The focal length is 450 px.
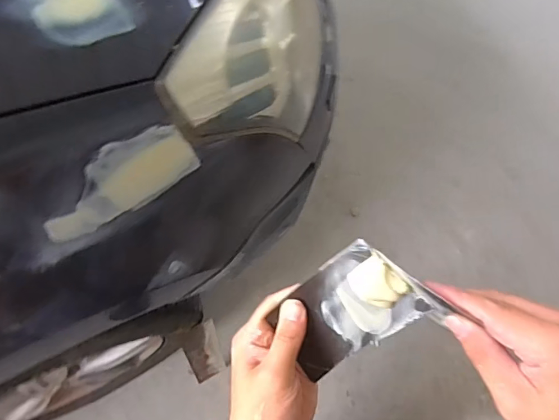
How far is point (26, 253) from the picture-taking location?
482 millimetres

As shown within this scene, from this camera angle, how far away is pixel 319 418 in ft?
4.049

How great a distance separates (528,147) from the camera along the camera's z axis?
1.674 metres

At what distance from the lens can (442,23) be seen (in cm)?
193.6

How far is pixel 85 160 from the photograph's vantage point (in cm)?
46.2

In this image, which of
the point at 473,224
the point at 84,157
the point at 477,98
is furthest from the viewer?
the point at 477,98

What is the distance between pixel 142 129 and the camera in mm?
490

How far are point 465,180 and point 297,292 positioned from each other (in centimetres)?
147.1

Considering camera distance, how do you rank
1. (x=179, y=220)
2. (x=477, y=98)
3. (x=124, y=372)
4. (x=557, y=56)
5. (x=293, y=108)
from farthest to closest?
(x=557, y=56) > (x=477, y=98) > (x=124, y=372) > (x=179, y=220) > (x=293, y=108)

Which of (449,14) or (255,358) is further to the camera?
(449,14)

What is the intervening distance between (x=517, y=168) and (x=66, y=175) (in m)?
1.637

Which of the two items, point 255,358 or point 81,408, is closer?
point 255,358

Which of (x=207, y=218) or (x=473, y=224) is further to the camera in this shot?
(x=473, y=224)

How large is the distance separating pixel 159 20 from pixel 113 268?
0.406 m

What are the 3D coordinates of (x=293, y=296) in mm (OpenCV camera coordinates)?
(11, 68, 352)

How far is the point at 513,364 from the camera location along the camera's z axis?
0.888ft

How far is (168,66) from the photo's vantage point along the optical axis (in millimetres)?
514

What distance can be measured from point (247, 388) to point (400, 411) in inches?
42.82

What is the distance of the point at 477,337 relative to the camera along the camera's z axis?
0.932ft

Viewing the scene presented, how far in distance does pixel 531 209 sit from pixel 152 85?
1548 millimetres

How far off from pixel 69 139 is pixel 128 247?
1.156 feet

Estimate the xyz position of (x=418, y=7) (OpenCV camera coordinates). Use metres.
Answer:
(0.620, -0.903, 2.006)

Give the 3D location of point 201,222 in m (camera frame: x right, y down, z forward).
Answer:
(-0.153, 0.025, 0.884)
